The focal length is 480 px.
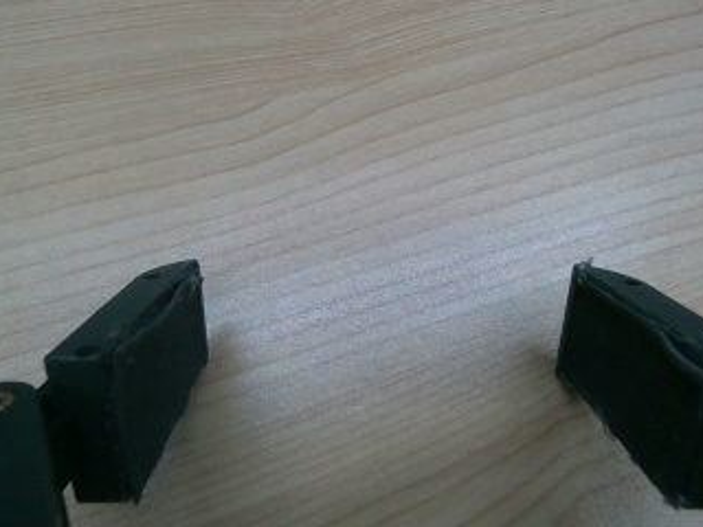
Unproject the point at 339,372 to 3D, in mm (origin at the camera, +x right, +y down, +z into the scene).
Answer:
(-3, 25, 108)

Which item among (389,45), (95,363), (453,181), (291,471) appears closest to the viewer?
(95,363)

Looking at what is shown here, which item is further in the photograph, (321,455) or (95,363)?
(321,455)

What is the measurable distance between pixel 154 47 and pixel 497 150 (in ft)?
0.369

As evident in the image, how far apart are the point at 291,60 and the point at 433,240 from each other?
76 mm

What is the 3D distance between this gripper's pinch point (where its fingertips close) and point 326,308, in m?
0.013

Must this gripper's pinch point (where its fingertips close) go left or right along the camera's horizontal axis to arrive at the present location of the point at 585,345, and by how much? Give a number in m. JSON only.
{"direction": "right", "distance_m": 0.035}

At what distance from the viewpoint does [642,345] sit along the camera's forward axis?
2.82 inches

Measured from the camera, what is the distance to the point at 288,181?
5.13 inches

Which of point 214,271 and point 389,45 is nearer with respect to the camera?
point 214,271

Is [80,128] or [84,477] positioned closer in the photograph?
[84,477]

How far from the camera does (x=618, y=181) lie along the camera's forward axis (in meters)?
0.135

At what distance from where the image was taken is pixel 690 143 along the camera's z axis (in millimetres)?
142

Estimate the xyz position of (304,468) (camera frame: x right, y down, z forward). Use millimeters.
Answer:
(-10, 43, 99)

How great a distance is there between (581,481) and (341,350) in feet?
0.188

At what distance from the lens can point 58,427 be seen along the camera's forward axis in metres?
0.062

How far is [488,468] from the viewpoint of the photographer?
0.331 ft

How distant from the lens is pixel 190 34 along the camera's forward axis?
0.507 feet

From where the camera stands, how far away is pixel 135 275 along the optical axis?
116mm

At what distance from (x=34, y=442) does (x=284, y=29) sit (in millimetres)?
144

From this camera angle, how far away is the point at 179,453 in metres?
0.099

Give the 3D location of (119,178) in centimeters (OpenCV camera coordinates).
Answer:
(-6.3, -2.3, 12.8)

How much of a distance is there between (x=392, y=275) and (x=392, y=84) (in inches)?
2.55

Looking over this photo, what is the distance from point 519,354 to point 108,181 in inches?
4.53

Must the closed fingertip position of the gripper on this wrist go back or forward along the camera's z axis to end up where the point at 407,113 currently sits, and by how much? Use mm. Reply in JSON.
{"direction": "forward", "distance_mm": 29}

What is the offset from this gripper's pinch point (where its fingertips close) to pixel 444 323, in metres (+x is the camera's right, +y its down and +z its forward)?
(0.016, 0.007, 0.001)

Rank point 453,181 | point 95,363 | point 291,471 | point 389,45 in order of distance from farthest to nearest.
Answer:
point 389,45, point 453,181, point 291,471, point 95,363
